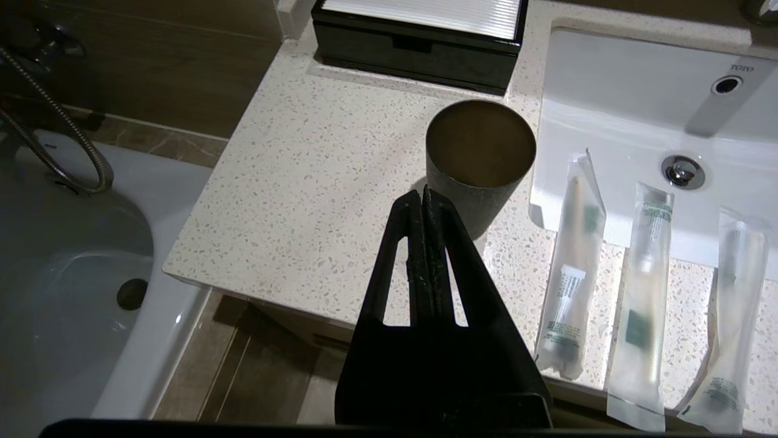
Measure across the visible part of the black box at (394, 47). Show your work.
Actual size ≈ 22.0 cm
Endpoints: (318, 47), (519, 47)
Apparent size = 519 - 318 = 201 px
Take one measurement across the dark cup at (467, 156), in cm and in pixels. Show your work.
Actual size ≈ 7.6 cm
Endpoints: (427, 128), (514, 190)
Apparent size = √((514 - 427)² + (190 - 128)²) = 107 px
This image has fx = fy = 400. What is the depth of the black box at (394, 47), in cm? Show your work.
Distance from the camera = focal length · actual size / apparent size = 400 · 22.0 / 201 = 43.8 cm
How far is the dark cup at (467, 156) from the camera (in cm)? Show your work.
Distance from the camera = focal length · actual size / apparent size = 400 · 7.6 / 107 = 28.4 cm
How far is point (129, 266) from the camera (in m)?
1.046
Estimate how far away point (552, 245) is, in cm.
36.8
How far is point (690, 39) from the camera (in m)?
0.477
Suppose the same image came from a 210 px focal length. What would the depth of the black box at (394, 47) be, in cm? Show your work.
Distance from the camera = focal length · actual size / apparent size = 210 · 22.0 / 201 = 23.0 cm
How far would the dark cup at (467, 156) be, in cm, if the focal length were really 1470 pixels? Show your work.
Distance from the camera = focal length · actual size / apparent size = 1470 · 7.6 / 107 = 104.4 cm
